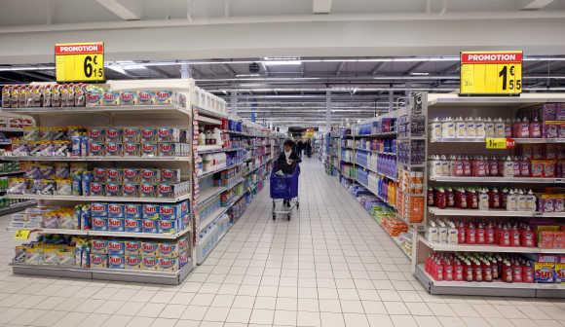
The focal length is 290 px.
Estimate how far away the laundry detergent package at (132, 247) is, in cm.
364.8
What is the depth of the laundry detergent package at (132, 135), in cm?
360.9
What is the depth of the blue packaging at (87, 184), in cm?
369.5
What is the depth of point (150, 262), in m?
3.623
